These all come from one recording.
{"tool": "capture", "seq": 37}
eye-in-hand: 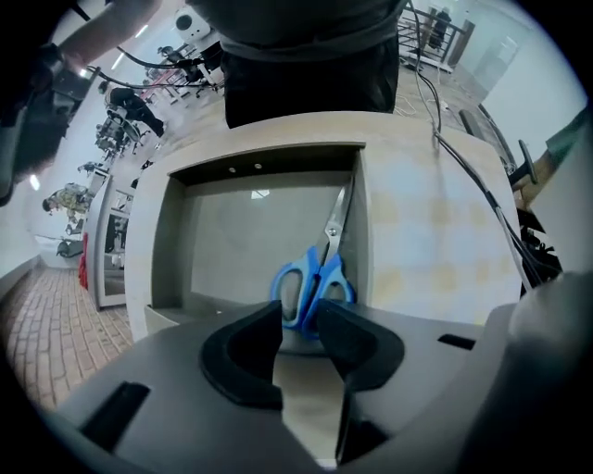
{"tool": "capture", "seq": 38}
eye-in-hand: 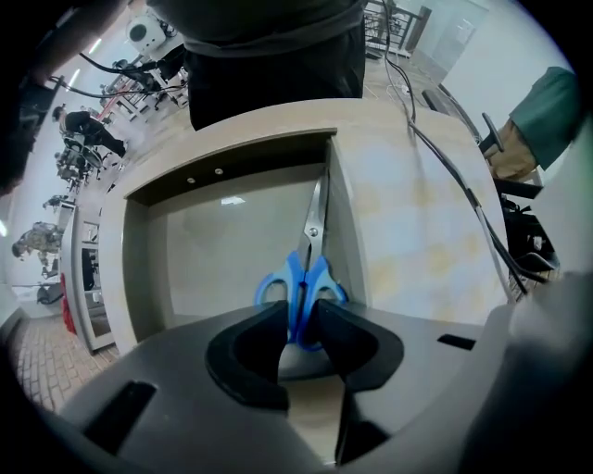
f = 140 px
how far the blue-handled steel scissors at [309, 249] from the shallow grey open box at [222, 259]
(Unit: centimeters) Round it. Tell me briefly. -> Around 7cm.
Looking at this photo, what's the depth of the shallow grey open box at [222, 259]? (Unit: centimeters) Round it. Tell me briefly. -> About 11cm.
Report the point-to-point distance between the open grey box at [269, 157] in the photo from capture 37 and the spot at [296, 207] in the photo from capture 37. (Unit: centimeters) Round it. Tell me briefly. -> Around 5cm.
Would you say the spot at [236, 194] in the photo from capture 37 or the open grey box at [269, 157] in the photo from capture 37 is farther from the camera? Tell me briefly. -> the spot at [236, 194] in the photo from capture 37
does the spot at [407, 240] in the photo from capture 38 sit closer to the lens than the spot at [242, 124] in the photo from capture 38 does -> yep
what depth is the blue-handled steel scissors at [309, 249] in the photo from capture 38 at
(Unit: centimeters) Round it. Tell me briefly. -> 11cm or so.
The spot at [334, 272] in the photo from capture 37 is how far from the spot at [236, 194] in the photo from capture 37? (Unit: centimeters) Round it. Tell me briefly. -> Close to 13cm.
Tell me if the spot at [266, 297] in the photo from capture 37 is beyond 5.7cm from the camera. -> yep
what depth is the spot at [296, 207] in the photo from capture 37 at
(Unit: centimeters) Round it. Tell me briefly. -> Somewhere near 13cm.
